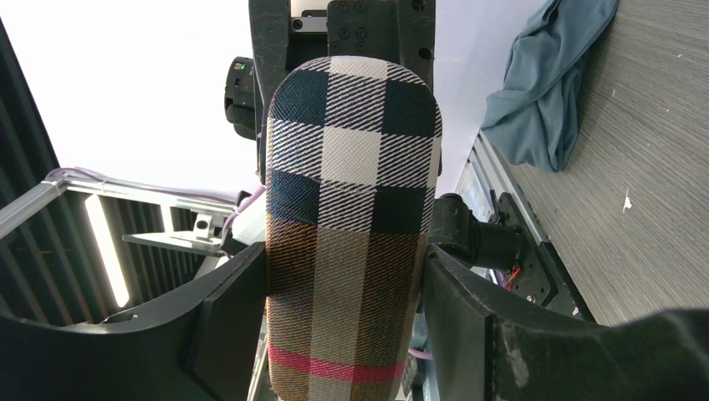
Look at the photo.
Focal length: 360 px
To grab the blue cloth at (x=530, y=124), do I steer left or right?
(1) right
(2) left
1
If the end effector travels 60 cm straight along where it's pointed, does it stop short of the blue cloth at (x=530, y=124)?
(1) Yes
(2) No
2
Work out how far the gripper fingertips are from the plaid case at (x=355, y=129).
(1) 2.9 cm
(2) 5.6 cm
2
